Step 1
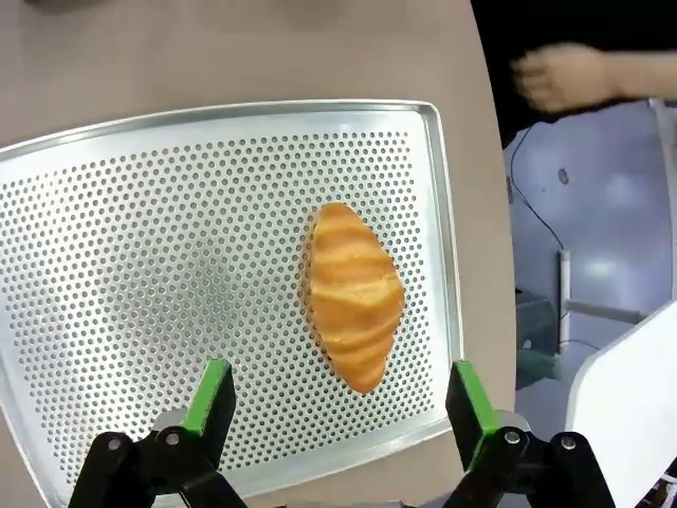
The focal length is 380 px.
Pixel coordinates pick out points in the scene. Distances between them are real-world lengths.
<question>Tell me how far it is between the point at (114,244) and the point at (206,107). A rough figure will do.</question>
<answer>About 119 millimetres apart.</answer>
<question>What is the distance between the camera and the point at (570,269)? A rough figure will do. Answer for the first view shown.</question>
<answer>I'd estimate 1671 millimetres.</answer>
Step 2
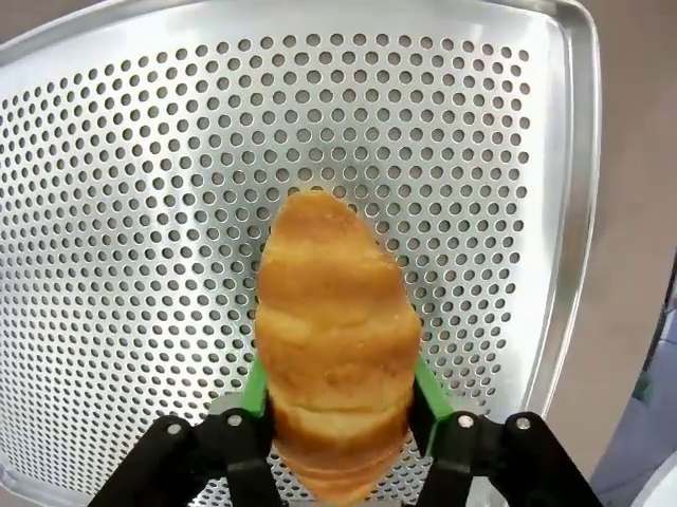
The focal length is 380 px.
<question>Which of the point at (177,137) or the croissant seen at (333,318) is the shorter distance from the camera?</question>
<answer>The croissant seen at (333,318) is closer to the camera.</answer>
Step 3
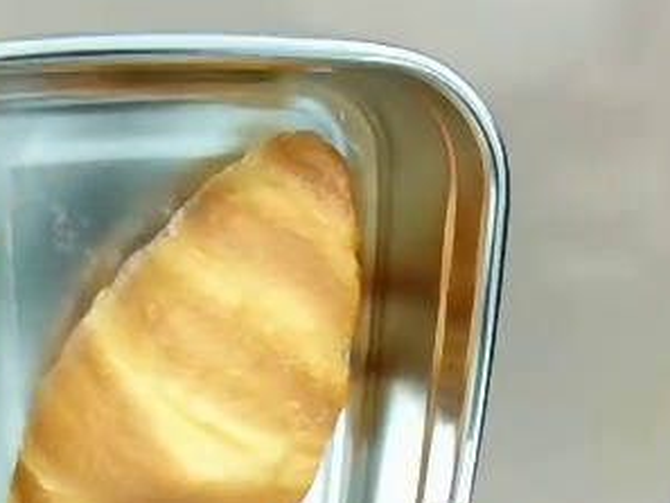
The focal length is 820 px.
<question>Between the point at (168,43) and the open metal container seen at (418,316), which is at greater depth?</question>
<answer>I think the open metal container seen at (418,316).</answer>
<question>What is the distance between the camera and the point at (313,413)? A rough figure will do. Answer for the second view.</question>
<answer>About 107 millimetres.</answer>
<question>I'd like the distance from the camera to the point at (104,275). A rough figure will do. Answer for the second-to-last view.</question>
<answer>It's roughly 145 millimetres from the lens.</answer>
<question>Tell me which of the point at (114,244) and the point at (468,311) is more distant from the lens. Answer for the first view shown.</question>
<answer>The point at (468,311).</answer>
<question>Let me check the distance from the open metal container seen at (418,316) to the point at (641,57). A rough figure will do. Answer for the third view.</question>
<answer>My estimate is 106 millimetres.</answer>
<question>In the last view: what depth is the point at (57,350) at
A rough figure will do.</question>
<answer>Its depth is about 195 millimetres.</answer>
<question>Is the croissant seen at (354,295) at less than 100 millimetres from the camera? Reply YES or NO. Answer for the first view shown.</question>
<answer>NO</answer>
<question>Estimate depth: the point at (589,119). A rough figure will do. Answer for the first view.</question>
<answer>About 1711 millimetres.</answer>
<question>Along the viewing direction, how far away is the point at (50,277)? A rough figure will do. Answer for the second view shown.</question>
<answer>145 millimetres.</answer>
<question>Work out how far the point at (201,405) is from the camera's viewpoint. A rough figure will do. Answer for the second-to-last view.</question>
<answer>Estimated at 167 millimetres.</answer>
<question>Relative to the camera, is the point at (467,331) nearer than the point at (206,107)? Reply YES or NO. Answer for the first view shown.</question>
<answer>NO</answer>
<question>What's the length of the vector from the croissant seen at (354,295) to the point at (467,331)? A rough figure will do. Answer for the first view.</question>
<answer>It's about 157 millimetres.</answer>
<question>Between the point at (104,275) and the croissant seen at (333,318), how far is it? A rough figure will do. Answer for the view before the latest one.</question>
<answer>109 millimetres or so.</answer>
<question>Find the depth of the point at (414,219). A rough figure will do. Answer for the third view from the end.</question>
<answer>Maybe 321 millimetres.</answer>
